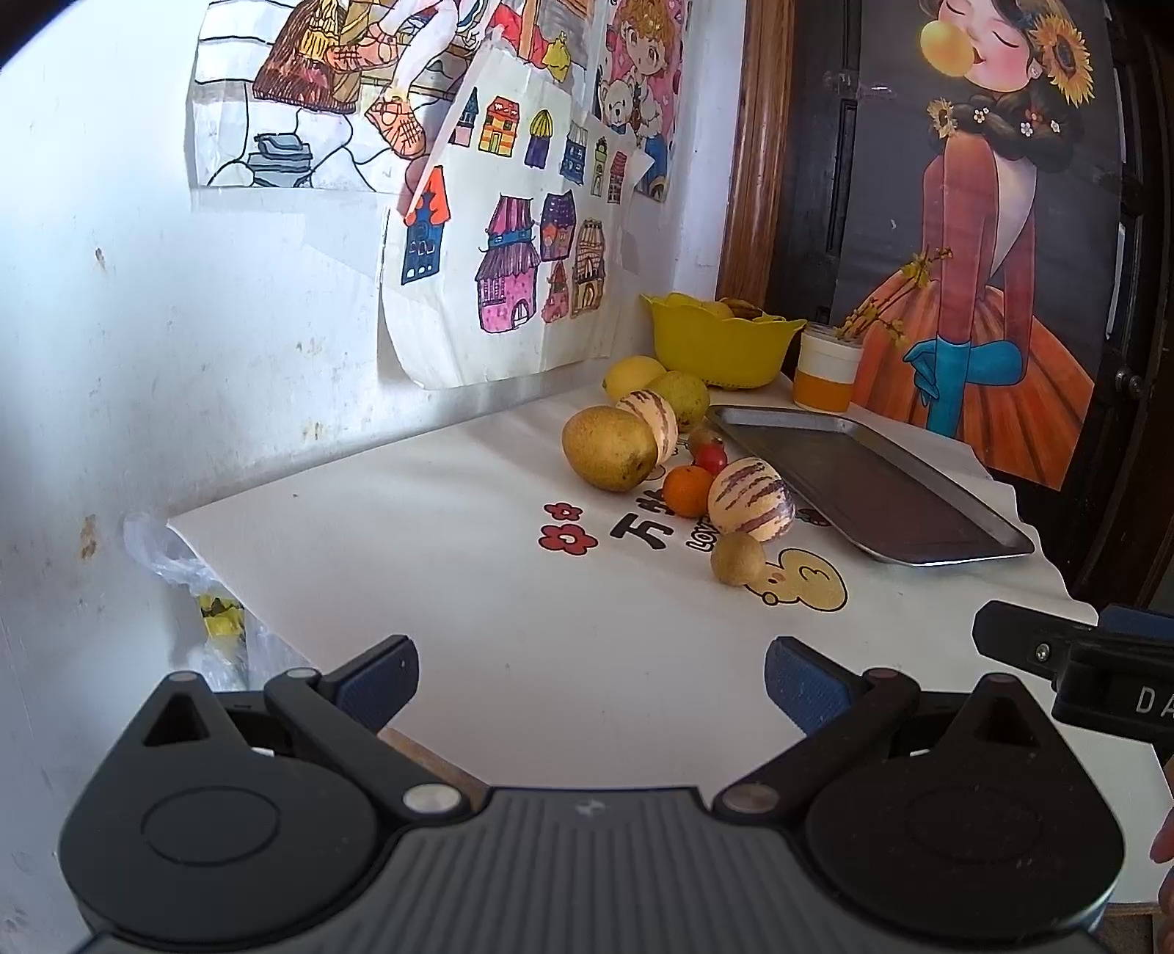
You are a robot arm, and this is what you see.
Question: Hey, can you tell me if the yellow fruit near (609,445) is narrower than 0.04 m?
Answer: no

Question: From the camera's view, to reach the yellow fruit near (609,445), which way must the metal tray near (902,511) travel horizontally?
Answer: left

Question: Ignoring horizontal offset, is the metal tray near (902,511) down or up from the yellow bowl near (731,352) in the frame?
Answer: down

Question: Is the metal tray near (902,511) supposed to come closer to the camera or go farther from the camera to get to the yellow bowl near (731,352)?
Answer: farther

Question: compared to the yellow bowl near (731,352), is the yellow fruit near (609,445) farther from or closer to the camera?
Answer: closer

